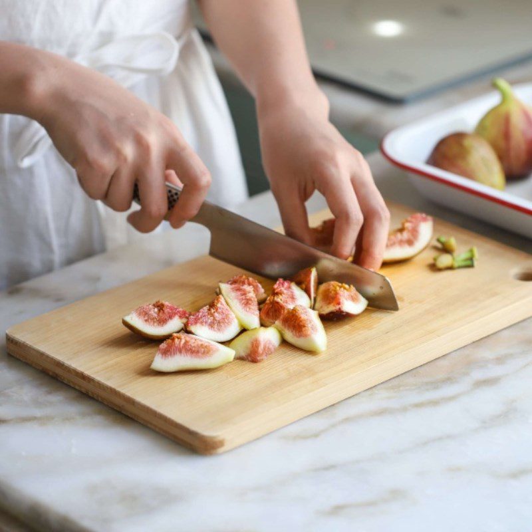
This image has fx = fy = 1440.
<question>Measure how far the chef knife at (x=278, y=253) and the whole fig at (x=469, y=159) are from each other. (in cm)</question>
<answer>Roughly 24.0 cm in a straight line.</answer>
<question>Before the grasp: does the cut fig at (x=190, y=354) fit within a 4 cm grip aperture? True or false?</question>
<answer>true</answer>
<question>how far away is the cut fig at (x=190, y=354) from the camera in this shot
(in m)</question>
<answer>The cut fig at (x=190, y=354) sits about 1.050 m away.</answer>
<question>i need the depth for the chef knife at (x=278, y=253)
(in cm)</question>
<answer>Its depth is about 117.5 cm.</answer>
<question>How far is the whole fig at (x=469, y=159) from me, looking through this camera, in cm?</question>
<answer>Around 131.5 cm.</answer>
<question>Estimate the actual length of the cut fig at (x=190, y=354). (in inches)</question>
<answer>That's around 2.3 in.</answer>
